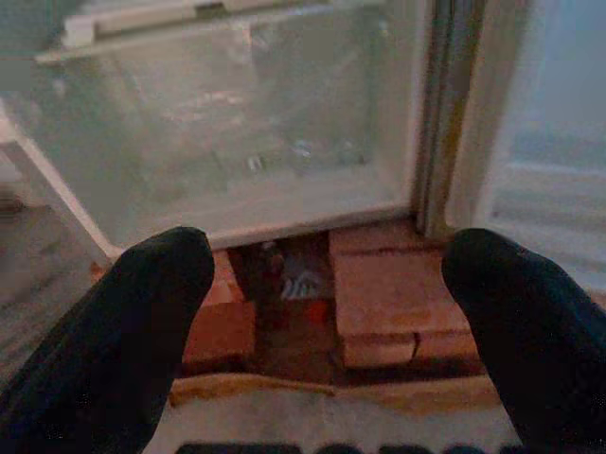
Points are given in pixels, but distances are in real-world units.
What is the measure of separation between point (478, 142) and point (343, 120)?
0.795 feet

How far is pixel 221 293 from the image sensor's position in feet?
2.00

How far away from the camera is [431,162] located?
41.3cm

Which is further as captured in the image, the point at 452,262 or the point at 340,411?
the point at 340,411

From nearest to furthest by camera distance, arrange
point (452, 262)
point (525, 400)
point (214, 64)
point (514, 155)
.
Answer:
1. point (525, 400)
2. point (452, 262)
3. point (514, 155)
4. point (214, 64)

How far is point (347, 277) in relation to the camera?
0.50 m

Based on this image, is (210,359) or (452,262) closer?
(452,262)

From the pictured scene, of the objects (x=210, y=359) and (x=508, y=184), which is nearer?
(x=508, y=184)

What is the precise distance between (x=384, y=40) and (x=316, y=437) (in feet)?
1.75

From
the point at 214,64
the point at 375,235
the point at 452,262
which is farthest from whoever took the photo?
the point at 375,235

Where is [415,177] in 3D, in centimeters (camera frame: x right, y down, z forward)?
(13.5, -6.2, 46.8)

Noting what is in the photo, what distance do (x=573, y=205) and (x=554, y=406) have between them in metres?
0.29

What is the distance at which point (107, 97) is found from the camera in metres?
0.49

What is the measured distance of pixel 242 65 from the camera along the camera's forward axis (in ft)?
1.48

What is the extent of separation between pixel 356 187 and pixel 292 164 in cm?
10.1

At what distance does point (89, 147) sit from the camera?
0.47 m

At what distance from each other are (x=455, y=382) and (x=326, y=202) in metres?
0.30

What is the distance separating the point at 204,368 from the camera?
1.935 feet

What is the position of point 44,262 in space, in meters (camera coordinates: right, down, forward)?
(-0.588, 0.077, 0.867)

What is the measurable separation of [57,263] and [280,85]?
700 mm

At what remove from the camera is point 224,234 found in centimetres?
50.8

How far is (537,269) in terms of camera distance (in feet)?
0.24

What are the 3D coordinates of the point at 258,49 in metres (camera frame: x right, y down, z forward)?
(-0.053, -0.203, 0.435)
